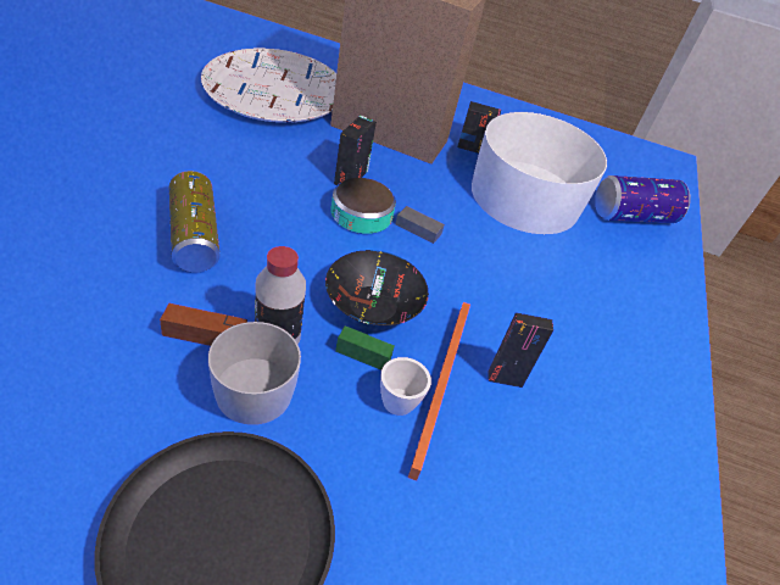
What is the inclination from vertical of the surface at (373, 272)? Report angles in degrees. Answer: 48°
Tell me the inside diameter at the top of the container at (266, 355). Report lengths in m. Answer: 0.082 m
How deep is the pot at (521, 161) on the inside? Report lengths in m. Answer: 0.085 m
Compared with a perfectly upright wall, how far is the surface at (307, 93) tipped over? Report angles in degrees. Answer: 90°
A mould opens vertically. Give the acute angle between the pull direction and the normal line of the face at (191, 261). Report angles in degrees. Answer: 90°
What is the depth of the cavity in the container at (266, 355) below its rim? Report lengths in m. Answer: 0.053 m
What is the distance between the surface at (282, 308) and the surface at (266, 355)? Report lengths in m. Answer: 0.061 m
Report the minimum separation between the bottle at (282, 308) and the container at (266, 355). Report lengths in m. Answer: 0.011 m
